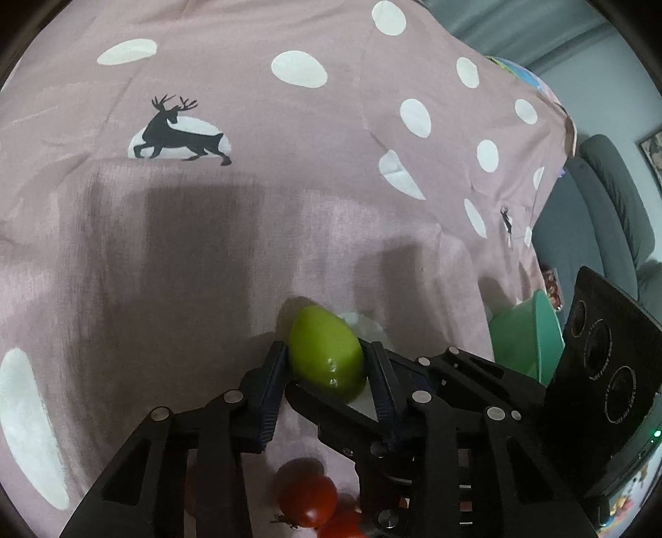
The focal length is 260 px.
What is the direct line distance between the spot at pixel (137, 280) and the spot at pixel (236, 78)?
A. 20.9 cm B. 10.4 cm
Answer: A
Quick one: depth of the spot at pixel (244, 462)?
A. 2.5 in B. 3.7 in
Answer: B
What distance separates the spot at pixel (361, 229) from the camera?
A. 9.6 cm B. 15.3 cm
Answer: B
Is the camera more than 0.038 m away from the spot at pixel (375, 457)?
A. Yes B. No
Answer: A
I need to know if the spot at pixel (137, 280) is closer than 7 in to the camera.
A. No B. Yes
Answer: B
